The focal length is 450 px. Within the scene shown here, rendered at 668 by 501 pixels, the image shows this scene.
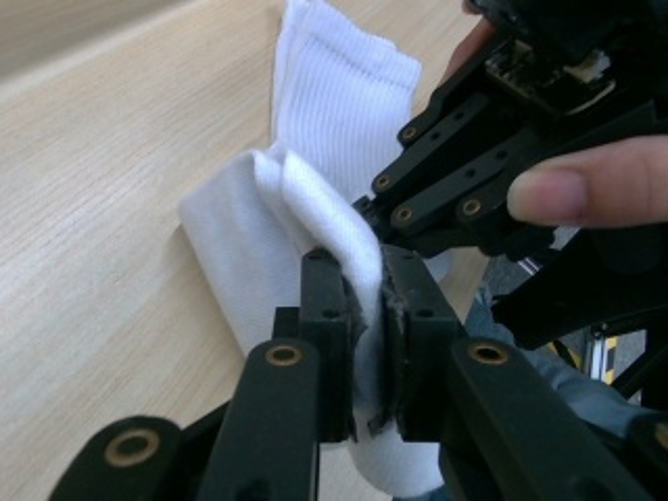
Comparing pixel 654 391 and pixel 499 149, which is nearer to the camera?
pixel 499 149

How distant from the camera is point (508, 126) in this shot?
0.470ft

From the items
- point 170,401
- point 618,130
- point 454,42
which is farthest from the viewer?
point 454,42

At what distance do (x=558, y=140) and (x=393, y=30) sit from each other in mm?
209

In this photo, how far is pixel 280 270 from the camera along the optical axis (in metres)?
0.129

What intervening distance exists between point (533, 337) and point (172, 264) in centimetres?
42.6

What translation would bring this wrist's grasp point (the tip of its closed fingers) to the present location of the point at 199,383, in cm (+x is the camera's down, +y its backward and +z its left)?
(3.5, -3.2, 5.0)

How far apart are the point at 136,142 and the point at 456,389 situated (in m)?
0.151

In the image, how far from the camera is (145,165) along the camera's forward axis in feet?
0.547

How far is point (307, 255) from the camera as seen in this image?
10.3cm

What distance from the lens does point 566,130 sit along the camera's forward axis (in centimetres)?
12.0

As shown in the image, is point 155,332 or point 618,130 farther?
point 155,332

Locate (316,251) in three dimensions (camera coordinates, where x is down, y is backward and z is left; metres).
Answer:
(0.000, -0.108, 0.004)

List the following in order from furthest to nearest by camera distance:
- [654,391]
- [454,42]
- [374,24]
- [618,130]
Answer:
[654,391], [454,42], [374,24], [618,130]

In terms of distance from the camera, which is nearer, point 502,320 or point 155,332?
point 155,332

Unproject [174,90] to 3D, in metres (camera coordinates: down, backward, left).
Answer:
(-0.067, -0.187, 0.067)

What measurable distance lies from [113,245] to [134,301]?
0.021 metres

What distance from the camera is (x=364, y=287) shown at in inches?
3.81

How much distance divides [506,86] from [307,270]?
89mm

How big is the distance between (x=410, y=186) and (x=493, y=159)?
32mm

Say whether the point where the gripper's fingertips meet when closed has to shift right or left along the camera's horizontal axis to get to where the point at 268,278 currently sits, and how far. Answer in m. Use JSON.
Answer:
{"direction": "left", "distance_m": 0.025}

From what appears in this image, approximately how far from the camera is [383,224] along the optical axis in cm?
15.0

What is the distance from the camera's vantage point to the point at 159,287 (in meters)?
0.152

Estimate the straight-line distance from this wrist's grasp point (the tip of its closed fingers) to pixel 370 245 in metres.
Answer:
0.015

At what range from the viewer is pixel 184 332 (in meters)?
0.150

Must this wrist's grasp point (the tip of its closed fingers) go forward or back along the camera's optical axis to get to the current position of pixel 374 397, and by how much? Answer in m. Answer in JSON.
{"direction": "back", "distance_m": 0.024}

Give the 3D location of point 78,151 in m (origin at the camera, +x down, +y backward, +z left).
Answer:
(-0.035, -0.156, 0.090)
